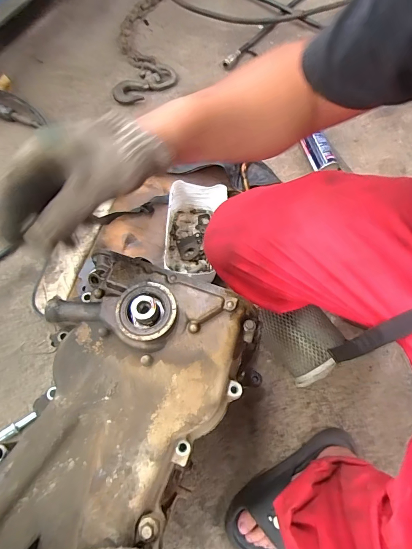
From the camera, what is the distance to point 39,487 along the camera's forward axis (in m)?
0.282

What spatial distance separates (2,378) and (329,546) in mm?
628

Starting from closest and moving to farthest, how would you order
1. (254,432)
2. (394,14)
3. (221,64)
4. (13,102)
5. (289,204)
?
(394,14) → (289,204) → (254,432) → (13,102) → (221,64)

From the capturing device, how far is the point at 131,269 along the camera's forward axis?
342 millimetres

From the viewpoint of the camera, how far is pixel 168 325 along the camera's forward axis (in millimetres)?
311

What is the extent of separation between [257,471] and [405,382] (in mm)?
359

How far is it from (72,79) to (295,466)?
3.771 feet

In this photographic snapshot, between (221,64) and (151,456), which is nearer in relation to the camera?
(151,456)

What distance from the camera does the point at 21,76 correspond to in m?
0.984

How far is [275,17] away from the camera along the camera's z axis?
1.075m

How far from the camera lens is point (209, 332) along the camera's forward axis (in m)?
0.323

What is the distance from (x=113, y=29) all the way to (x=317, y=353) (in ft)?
3.743

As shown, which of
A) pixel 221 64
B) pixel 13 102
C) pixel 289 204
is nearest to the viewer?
pixel 289 204

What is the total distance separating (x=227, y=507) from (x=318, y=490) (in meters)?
0.208

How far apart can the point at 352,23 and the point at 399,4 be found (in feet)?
0.161

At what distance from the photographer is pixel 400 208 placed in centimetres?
42.3

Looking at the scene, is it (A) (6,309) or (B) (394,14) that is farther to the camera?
(A) (6,309)

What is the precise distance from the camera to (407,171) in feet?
2.973

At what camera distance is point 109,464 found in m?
0.277

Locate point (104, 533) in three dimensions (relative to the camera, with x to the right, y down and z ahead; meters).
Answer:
(-0.080, 0.203, 0.256)

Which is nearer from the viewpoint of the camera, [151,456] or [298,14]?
[151,456]

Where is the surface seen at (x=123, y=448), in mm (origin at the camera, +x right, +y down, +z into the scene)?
(-71, 150, 282)

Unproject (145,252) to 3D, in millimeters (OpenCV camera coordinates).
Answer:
(-140, -51, 769)
